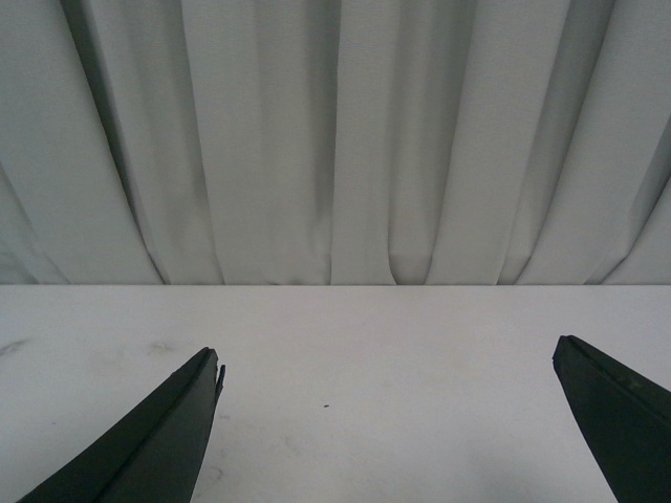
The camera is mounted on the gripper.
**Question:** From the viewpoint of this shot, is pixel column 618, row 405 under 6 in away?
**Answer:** yes

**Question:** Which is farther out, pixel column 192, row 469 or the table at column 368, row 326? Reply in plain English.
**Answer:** Ranking pixel column 192, row 469 and the table at column 368, row 326 by depth, the farther comes out as the table at column 368, row 326.

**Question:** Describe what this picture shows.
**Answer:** A bare, slightly marked pale surface lies in front of hanging folds of fabric, with two dark gripper fingers reaching in from the lower corners.

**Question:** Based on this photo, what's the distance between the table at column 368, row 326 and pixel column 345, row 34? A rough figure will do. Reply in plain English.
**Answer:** The estimated distance from pixel column 345, row 34 to the table at column 368, row 326 is 12 in.

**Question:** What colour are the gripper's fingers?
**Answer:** They are a very dark, blackish colour.

